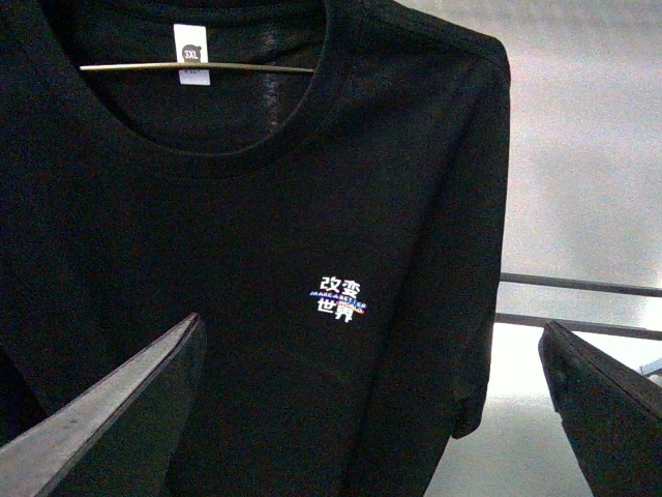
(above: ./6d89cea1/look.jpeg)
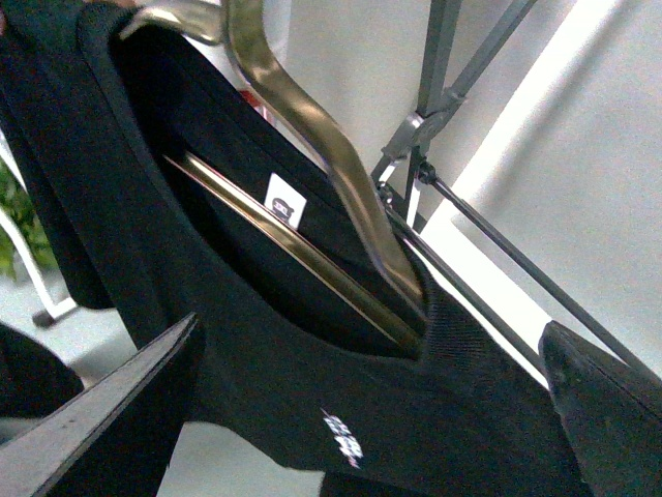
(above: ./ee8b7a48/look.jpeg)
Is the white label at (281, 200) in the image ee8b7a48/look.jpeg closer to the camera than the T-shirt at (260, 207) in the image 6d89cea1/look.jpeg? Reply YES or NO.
YES
